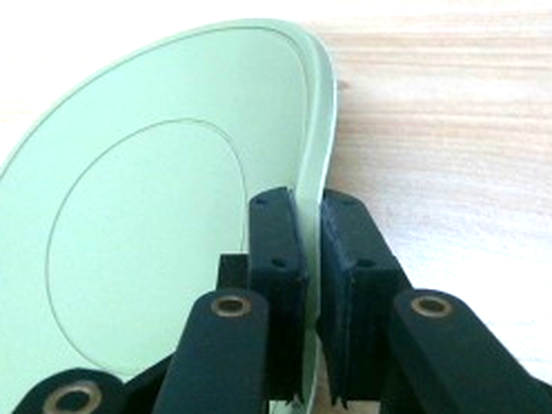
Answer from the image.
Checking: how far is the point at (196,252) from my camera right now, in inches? 5.5 in
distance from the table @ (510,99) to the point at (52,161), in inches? 6.2 in
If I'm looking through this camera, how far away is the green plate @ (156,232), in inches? 5.9 in
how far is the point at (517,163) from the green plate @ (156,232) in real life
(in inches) 4.3 in
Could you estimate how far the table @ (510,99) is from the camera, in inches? 5.8 in
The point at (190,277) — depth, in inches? 5.4 in
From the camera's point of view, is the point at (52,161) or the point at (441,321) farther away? the point at (52,161)
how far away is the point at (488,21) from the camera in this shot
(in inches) 6.2 in
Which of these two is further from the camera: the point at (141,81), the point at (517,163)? the point at (141,81)
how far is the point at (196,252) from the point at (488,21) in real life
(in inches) 4.7 in
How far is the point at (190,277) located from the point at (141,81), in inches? 3.1 in
